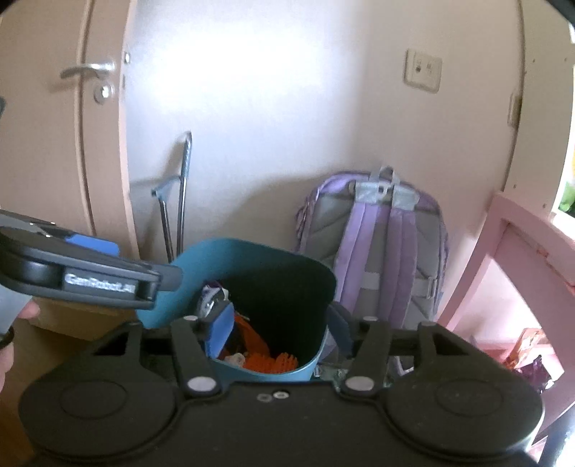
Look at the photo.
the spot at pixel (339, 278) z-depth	49.2 centimetres
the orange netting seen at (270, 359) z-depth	39.2 centimetres
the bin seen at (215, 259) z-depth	42.7 centimetres
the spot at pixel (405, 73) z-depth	44.7 centimetres
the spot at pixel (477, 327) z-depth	70.9 centimetres
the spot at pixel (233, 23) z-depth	44.8 centimetres
